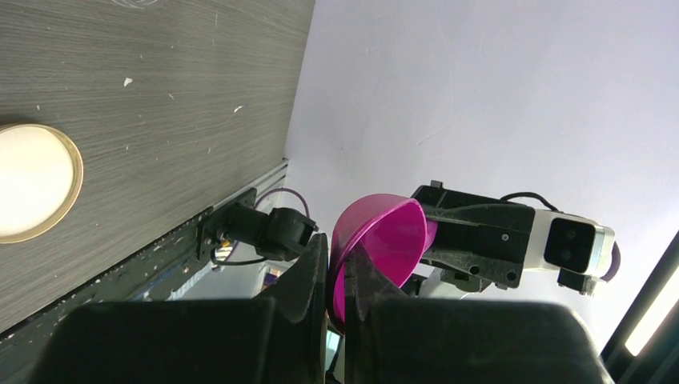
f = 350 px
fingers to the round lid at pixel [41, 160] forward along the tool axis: 9.5 cm
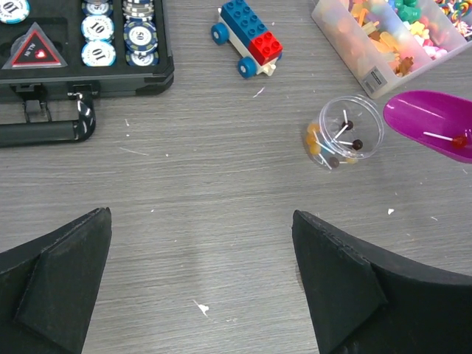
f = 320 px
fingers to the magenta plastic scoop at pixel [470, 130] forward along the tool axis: 16.5 cm
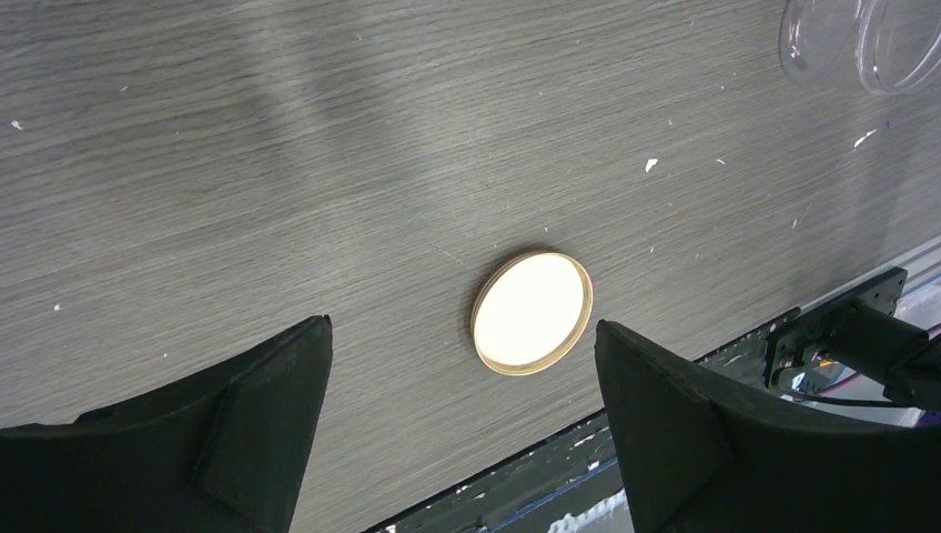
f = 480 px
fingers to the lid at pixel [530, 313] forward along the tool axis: 9.2 cm
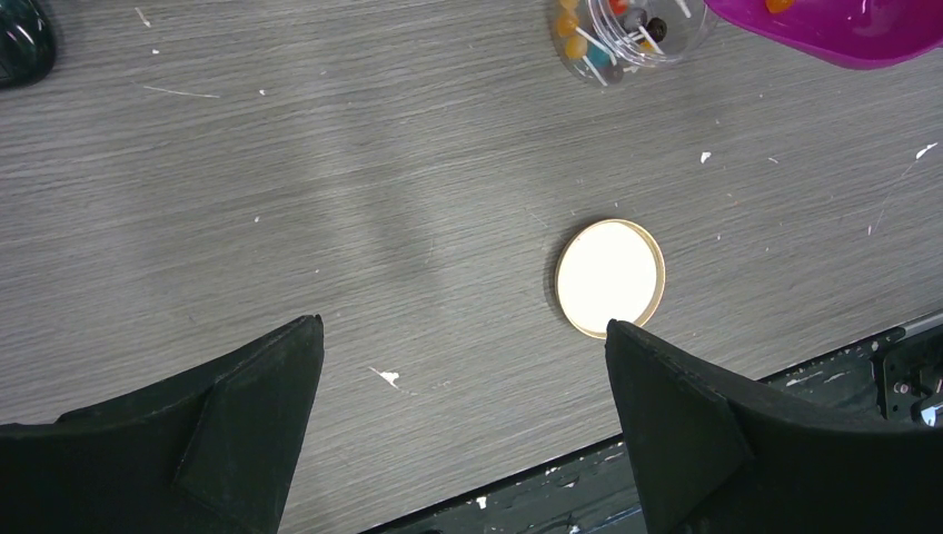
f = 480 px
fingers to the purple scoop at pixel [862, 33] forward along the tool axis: 15.9 cm
